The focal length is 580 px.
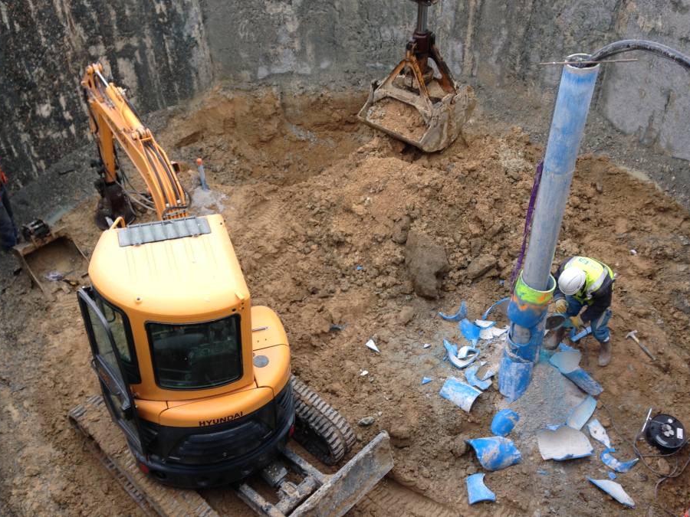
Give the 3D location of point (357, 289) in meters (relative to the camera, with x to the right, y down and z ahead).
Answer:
(0.15, 0.35, 6.68)

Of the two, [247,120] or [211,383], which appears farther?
[247,120]

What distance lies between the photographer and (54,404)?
5781mm

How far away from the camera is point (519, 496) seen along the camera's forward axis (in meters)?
4.87

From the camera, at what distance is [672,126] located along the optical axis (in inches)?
292

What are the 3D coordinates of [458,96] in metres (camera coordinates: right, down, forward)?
(1.39, -1.99, 7.12)

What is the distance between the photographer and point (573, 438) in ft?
16.7

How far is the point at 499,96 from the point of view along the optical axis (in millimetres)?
9346

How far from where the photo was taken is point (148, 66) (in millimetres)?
9251

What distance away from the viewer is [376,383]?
575cm

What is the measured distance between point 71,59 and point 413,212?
5366 millimetres

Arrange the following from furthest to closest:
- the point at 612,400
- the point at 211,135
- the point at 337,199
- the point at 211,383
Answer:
the point at 211,135
the point at 337,199
the point at 612,400
the point at 211,383

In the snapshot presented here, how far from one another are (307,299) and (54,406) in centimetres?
280

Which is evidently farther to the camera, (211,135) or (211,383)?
(211,135)

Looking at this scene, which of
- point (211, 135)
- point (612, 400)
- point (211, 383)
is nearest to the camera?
point (211, 383)

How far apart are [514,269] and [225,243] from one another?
3413mm

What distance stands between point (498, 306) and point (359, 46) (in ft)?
18.8

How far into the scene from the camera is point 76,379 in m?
6.00

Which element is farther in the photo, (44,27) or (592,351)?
(44,27)

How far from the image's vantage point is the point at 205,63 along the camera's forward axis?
32.6ft

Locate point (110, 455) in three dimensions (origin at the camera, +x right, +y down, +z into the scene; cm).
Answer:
(-199, 167, 493)

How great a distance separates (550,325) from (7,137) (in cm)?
689

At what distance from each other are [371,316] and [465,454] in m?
1.85
